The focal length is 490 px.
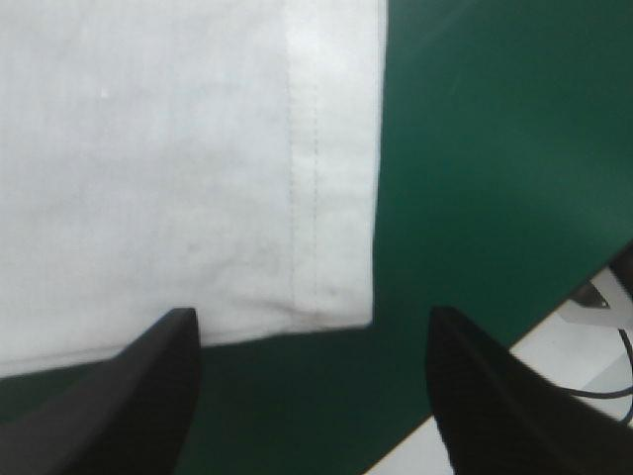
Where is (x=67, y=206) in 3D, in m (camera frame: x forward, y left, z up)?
(0.111, 0.055, 0.002)

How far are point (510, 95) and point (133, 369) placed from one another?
4.35 inches

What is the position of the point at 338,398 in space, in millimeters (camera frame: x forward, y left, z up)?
(147, -8, -55)

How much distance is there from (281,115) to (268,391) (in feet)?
0.26

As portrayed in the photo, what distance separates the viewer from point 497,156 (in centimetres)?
13.5

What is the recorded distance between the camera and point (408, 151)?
0.13m

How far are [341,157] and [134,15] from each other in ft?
0.18

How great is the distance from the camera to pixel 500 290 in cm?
15.1

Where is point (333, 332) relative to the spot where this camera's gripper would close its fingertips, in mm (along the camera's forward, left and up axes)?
(20, -4, -2)

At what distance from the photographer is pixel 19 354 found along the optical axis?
0.397 feet

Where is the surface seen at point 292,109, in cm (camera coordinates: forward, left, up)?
(11.5, 0.5, 2.4)

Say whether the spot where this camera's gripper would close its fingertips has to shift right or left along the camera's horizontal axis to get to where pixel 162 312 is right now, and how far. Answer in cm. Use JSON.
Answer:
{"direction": "left", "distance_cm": 4.0}

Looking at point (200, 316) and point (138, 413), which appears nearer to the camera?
point (138, 413)

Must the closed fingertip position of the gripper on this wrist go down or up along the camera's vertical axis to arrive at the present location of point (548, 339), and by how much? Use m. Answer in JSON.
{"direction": "down", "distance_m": 0.071}

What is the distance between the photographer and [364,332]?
14.3cm

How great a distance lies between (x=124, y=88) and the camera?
0.344 feet

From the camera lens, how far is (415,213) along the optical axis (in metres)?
0.14

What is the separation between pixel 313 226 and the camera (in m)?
0.13

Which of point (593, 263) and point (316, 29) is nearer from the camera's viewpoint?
point (316, 29)

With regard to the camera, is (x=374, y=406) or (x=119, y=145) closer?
(x=119, y=145)

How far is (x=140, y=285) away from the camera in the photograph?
12.2cm

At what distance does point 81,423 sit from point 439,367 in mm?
73

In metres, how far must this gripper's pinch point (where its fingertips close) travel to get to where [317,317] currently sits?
0.02

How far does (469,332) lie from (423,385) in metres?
0.06

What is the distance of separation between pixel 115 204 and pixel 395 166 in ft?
0.23
